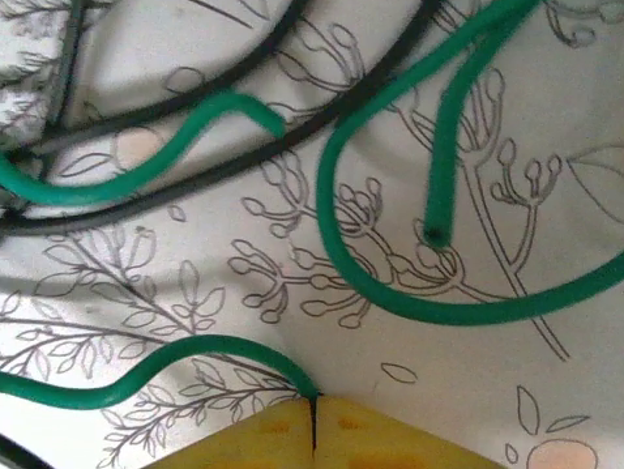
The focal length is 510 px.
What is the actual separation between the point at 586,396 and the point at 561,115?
0.163ft

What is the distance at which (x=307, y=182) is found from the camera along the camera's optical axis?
83 mm

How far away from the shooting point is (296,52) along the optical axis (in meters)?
0.078

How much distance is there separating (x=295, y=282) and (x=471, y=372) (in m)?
0.035

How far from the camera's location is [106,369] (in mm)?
94

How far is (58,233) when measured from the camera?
8.7 cm

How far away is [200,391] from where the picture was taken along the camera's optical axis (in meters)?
0.094

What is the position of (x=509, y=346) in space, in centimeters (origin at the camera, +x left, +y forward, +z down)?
(-3.4, 8.9, 2.0)

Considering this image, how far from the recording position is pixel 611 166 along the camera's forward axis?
0.080 metres

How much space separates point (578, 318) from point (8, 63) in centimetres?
10.3

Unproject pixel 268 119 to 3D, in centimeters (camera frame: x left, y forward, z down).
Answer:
(0.7, 8.0, -1.8)

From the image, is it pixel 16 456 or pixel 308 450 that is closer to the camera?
pixel 308 450

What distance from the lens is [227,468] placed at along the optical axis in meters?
0.071

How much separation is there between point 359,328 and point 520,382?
30mm

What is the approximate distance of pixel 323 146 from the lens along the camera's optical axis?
0.268 ft
